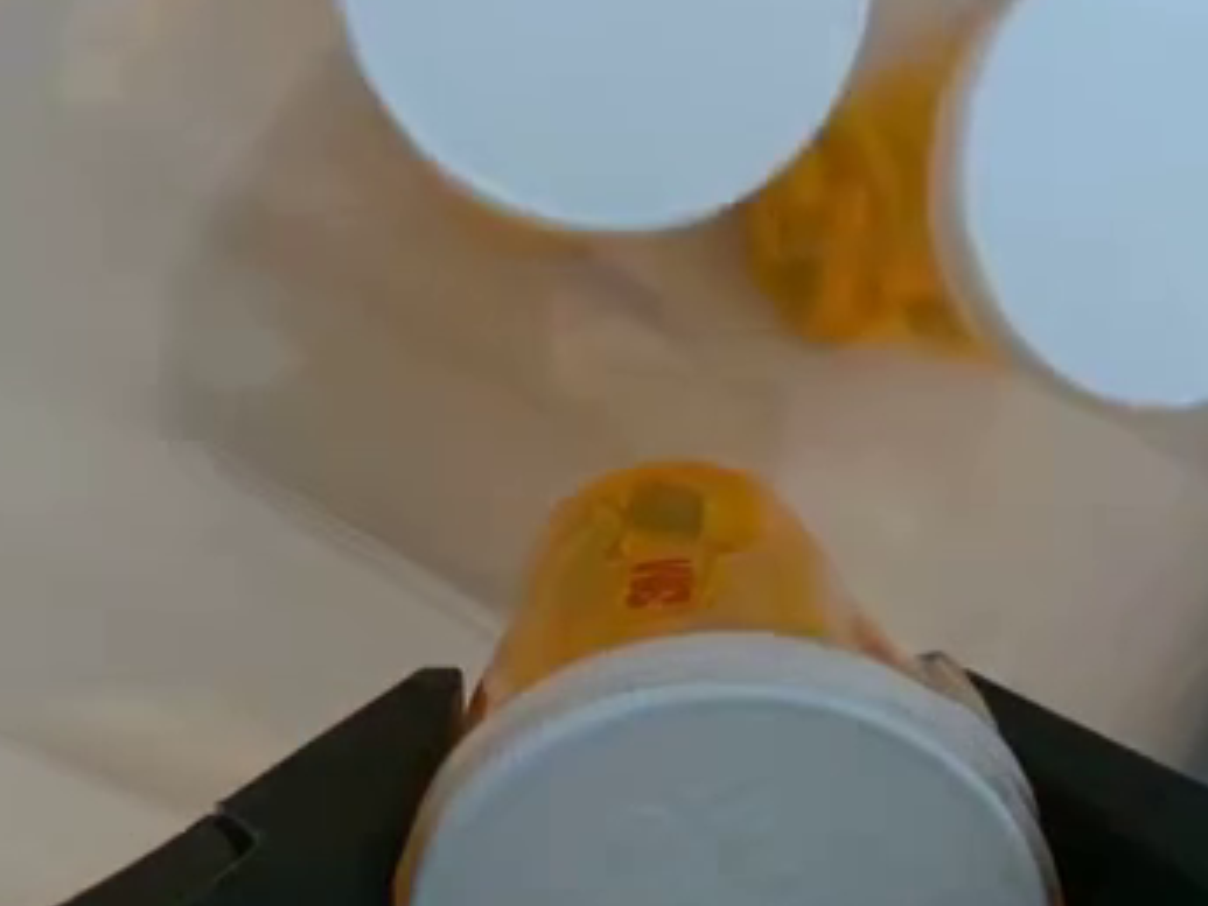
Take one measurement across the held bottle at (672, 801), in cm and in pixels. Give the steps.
Actual size: about 3.9 cm
Edges: (425, 801), (1034, 801)
Apparent size = 1034 - 425 = 609 px
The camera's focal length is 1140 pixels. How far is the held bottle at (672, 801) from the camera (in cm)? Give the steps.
Distance from the camera = focal length * actual size / apparent size = 1140 * 3.9 / 609 = 7.3 cm
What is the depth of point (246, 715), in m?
0.172
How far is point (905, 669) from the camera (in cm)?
8.0
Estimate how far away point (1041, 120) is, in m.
0.103
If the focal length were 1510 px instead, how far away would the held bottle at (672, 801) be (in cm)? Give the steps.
Distance from the camera = focal length * actual size / apparent size = 1510 * 3.9 / 609 = 9.7 cm
